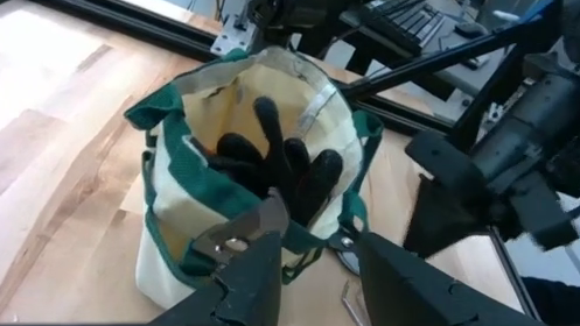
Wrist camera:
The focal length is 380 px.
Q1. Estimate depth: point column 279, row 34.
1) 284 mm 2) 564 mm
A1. 2

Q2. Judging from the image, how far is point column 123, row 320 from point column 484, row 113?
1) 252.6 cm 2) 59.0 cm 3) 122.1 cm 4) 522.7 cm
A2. 2

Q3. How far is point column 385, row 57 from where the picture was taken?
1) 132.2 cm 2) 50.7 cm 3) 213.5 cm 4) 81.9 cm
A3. 4

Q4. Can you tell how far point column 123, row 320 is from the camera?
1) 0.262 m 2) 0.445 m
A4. 1

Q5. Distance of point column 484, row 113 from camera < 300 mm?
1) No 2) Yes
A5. 1

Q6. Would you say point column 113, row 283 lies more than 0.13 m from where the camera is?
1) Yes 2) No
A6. 1

